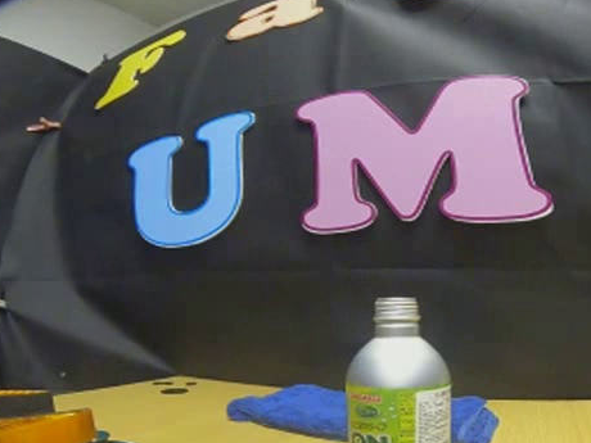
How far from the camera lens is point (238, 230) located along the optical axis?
2.146ft

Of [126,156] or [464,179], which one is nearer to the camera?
[464,179]

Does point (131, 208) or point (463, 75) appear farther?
point (131, 208)

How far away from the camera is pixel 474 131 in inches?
19.37

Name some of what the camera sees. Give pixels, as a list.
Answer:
- green-and-silver water bottle (398,428)

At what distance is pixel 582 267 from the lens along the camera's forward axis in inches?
16.32

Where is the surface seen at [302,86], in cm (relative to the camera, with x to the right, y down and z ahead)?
(-0.6, -26.8, 61.9)

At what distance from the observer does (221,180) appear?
668 millimetres

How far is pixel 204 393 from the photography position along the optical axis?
0.609m

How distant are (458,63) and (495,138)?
161mm

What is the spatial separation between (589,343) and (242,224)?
57.6 centimetres

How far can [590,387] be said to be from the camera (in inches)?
15.24

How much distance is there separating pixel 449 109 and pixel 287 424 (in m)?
0.525

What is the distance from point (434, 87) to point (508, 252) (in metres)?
0.300

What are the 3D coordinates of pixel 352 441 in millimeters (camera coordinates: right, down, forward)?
(29, 145, 193)

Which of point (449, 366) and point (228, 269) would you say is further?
point (228, 269)

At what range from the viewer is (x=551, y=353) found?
0.423 m

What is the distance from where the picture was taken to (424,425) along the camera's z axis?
0.174m
